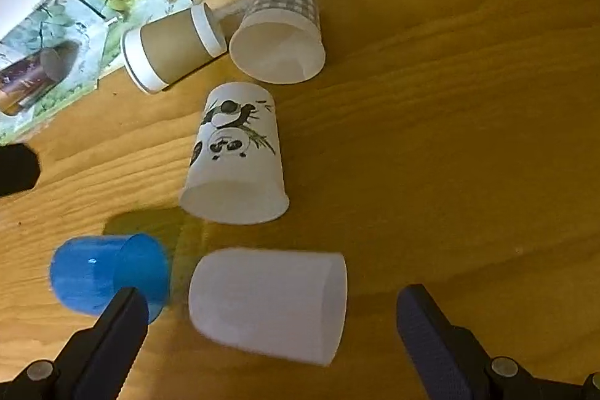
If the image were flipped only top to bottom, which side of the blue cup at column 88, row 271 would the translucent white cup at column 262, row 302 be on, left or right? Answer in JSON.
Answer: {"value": "right"}
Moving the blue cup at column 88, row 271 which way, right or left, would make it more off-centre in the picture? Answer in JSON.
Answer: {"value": "left"}
